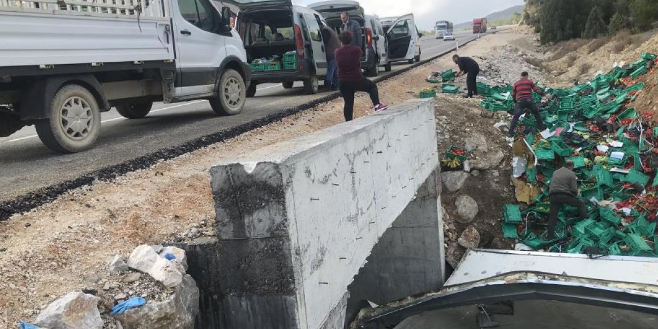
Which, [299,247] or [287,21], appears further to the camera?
[287,21]

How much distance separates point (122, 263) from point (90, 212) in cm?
120

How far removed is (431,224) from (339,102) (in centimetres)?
390

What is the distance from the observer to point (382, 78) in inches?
626

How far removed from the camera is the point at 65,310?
2433 millimetres

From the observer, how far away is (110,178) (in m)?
4.87

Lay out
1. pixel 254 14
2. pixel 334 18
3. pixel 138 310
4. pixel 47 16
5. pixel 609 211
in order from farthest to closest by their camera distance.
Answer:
pixel 334 18, pixel 254 14, pixel 609 211, pixel 47 16, pixel 138 310

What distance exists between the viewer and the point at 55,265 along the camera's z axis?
311 cm

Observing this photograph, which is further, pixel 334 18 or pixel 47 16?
pixel 334 18

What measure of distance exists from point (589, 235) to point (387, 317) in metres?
5.00

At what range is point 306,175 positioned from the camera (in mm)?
3207

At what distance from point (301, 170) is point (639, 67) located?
50.8 ft

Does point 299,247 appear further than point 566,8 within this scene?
No

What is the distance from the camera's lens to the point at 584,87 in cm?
1623

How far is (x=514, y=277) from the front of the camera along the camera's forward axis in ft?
18.0

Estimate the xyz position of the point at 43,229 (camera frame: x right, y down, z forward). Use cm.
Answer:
(-196, 45, 361)

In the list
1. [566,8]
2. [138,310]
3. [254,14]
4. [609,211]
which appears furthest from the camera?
[566,8]

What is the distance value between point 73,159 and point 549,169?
9440mm

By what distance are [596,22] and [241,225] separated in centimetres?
3253

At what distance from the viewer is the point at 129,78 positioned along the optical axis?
6.82 m

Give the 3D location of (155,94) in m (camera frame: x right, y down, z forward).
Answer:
(-2.41, -0.97, 7.32)

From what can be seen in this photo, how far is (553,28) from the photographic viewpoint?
35.2 meters

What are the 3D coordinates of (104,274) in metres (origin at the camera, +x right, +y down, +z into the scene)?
(-1.29, 0.63, 3.01)
